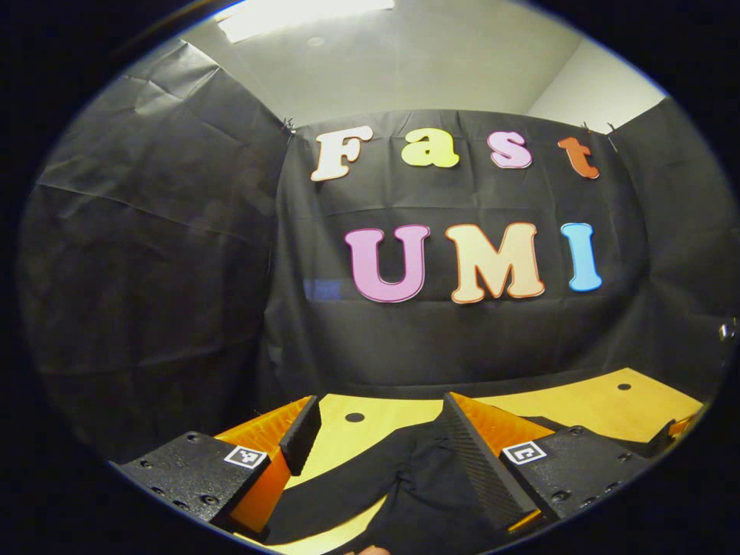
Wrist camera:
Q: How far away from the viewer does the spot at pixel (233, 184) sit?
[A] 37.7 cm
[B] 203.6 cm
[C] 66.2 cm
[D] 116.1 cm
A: C
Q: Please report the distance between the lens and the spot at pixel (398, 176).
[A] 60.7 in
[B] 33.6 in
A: B
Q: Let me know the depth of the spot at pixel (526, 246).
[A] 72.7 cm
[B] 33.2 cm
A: A
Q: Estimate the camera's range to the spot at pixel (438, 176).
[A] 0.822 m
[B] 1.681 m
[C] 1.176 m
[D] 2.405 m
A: A
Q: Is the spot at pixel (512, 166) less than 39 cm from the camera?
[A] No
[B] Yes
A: A
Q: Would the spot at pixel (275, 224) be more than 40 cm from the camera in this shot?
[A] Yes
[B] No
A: A
